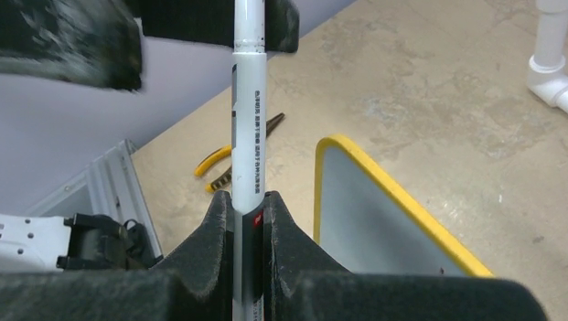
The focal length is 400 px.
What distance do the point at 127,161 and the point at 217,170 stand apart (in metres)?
0.191

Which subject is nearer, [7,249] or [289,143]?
[7,249]

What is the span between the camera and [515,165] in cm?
45.3

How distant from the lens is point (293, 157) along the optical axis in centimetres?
56.2

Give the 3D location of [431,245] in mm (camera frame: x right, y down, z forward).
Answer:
(60, 35, 167)

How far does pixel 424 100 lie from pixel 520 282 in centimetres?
25.0

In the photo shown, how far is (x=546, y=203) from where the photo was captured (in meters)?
0.421

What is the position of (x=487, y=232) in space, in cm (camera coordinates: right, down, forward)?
(20.9, 7.4, 42.4)

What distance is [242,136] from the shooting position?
0.374 feet

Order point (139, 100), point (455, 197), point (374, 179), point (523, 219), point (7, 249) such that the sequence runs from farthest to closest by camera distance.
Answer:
point (139, 100), point (455, 197), point (523, 219), point (7, 249), point (374, 179)

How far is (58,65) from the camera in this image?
0.246ft

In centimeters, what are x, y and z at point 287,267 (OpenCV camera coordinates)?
(0.1, 2.2, 8.2)

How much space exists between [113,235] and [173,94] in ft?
1.056

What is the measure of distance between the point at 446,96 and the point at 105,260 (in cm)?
46.2

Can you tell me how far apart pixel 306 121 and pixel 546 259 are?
0.330m

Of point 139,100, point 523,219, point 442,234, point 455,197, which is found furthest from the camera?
point 139,100

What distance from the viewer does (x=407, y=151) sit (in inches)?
20.01

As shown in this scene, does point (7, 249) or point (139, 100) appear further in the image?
point (139, 100)

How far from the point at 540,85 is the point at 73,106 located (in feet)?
2.123

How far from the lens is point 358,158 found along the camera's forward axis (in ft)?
0.632

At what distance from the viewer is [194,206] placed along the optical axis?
0.571 meters

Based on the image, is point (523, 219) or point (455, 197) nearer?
point (523, 219)

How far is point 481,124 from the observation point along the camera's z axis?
1.620 feet
